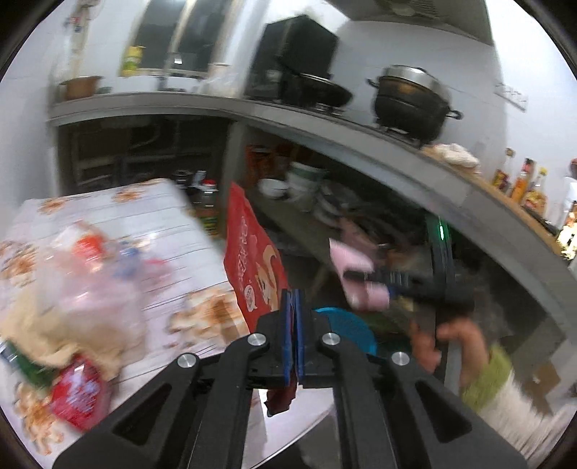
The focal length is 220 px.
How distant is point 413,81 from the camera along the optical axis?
469 millimetres

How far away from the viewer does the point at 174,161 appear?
126.0 centimetres

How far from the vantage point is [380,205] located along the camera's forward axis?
0.876m

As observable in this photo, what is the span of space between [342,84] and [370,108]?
0.257 m

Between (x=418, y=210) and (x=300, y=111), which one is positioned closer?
(x=300, y=111)

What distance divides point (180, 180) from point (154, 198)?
0.671 meters

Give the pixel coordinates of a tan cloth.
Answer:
(54, 331)

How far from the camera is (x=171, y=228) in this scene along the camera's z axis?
44.6 centimetres

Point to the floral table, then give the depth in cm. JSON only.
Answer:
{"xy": [125, 216], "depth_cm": 43.2}

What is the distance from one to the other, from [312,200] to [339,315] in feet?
1.622

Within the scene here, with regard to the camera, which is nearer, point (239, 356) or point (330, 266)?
point (239, 356)

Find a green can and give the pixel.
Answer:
(26,367)

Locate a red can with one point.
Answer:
[77,397]

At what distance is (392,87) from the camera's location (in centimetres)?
52.3

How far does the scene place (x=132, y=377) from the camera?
18.0 centimetres

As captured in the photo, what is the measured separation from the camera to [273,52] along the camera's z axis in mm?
998

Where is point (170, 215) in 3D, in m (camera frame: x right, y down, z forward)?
(-0.291, -0.068, 0.485)

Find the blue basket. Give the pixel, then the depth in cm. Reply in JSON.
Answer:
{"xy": [346, 329], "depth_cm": 75.0}

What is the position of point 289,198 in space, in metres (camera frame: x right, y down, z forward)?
(0.004, -0.205, 0.993)

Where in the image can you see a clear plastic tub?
(83, 274)

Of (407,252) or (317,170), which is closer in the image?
(407,252)

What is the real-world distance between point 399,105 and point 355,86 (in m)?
0.630

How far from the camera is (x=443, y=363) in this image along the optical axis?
0.579ft
